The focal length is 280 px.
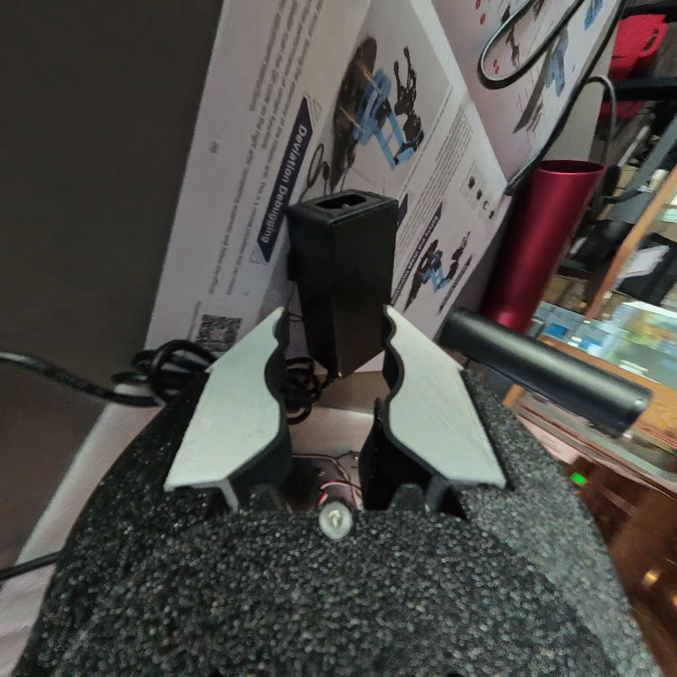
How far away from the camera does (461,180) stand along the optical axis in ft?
0.713

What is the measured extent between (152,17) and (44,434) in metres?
0.148

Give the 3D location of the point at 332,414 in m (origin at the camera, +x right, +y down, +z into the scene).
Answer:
(-0.005, 0.069, 0.258)

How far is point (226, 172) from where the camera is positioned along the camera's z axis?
4.41 inches

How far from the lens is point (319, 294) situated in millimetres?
147

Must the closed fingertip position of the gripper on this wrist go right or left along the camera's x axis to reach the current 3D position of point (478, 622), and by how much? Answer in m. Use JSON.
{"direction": "right", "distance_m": 0.021}

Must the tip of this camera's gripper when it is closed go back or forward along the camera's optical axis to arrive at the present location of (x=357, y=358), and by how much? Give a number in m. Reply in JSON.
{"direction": "forward", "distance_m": 0.026}

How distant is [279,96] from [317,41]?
0.025m

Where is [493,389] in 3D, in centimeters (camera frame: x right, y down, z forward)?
(63.9, 21.1, 116.9)

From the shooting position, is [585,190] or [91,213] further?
[585,190]

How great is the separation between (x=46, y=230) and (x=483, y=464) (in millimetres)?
140

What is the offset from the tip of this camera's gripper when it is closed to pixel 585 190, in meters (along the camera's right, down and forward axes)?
(0.228, -0.122, 0.110)

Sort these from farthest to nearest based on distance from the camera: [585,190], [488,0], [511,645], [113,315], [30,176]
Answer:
[585,190]
[488,0]
[113,315]
[30,176]
[511,645]

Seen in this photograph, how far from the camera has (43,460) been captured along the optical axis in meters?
0.118

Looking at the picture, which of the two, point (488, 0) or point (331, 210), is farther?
point (488, 0)

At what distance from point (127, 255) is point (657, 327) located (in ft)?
15.468

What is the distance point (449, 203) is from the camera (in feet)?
0.728

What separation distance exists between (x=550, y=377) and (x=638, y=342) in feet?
14.105

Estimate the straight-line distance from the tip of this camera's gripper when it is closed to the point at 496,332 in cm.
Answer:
23.7

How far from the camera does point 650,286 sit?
5.800 ft

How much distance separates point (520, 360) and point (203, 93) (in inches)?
12.66

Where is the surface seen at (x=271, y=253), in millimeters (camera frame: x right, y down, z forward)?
(-33, -43, 142)

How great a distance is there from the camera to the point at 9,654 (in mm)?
147

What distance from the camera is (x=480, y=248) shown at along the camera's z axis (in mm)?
296

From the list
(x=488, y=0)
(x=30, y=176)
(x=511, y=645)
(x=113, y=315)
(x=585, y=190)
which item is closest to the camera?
(x=511, y=645)

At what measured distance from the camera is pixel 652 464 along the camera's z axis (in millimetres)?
4400
